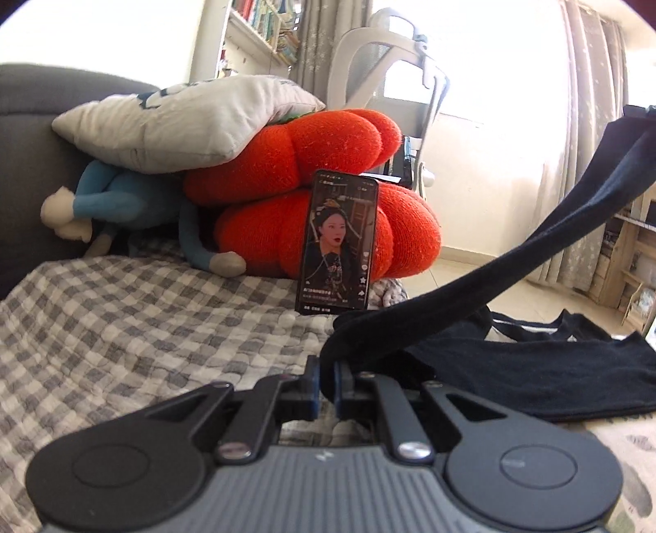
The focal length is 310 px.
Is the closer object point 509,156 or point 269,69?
point 269,69

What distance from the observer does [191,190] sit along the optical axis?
1.396 feet

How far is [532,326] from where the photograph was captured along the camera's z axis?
0.29 m

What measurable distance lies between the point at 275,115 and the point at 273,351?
0.35 meters

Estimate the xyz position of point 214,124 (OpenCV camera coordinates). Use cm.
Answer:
(-12.2, -18.3, 29.2)

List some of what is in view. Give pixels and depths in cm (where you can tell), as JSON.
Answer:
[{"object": "checked blanket", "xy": [123, 328], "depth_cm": 23.4}, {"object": "red cushion", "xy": [328, 164]}, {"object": "black garment", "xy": [533, 254]}]

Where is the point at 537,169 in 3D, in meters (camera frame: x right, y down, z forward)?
(1.608, -0.899, 1.769)

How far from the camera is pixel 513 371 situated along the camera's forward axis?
0.703 ft

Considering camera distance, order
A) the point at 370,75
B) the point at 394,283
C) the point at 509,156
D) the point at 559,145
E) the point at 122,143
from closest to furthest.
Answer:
the point at 122,143, the point at 394,283, the point at 370,75, the point at 559,145, the point at 509,156

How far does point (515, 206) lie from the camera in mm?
1910

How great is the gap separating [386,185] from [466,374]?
350 millimetres

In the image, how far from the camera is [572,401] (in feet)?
0.58

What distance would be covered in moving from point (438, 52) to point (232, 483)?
97.98 inches

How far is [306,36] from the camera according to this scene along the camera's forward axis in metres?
1.53

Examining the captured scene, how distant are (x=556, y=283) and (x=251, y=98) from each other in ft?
7.72

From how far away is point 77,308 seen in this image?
0.764ft

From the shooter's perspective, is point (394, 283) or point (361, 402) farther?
point (394, 283)

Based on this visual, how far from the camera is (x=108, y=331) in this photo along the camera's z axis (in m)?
0.23
